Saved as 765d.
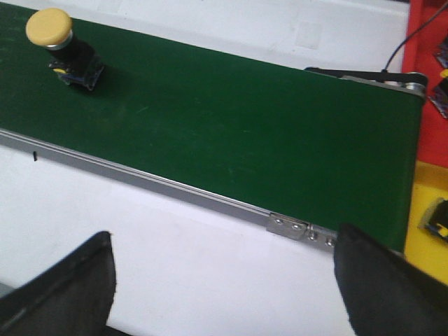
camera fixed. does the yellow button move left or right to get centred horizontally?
right

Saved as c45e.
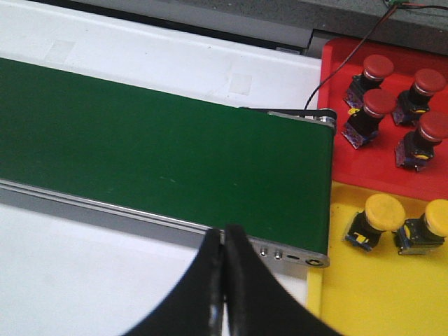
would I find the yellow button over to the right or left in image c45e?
right

